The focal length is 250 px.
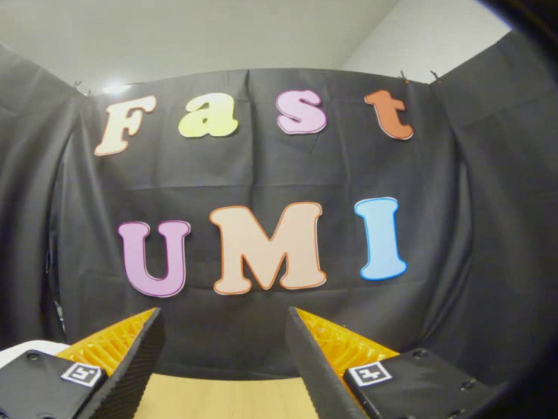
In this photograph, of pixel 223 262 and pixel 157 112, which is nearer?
pixel 223 262

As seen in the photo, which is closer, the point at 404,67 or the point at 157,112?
the point at 157,112

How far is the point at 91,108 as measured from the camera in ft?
2.62

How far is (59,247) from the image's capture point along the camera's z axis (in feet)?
1.79

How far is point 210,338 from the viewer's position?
0.69m

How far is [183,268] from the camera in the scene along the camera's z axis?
73.3 cm

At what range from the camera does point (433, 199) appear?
0.83 metres

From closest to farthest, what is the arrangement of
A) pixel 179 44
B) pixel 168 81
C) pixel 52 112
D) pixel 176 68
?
pixel 52 112
pixel 168 81
pixel 179 44
pixel 176 68

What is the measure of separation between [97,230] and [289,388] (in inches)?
34.31

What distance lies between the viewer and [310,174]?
860 millimetres

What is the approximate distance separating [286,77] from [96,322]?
140.6 centimetres

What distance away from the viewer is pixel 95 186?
0.71m

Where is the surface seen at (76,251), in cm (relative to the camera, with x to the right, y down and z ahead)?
(-66.4, 16.3, 59.4)

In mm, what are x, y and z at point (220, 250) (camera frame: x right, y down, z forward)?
(-187, 153, 761)

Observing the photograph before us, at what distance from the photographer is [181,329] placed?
68.7 cm

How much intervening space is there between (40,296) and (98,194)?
498mm

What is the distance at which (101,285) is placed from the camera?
617mm

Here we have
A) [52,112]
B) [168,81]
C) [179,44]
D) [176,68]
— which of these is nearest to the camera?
[52,112]

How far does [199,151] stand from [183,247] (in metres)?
0.40

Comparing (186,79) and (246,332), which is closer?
(246,332)

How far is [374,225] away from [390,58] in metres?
1.95

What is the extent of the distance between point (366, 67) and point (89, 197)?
2749 mm

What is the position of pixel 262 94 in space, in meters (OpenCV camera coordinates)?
(-0.049, -0.575, 0.968)
